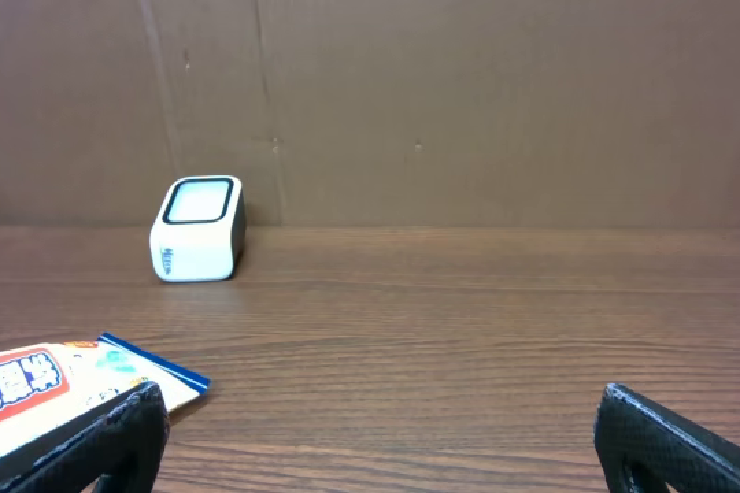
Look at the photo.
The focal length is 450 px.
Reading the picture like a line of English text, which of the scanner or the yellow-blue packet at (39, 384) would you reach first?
the yellow-blue packet
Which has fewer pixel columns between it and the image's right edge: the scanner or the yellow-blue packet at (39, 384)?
the scanner
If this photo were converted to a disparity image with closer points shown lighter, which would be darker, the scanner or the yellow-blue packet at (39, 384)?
the scanner
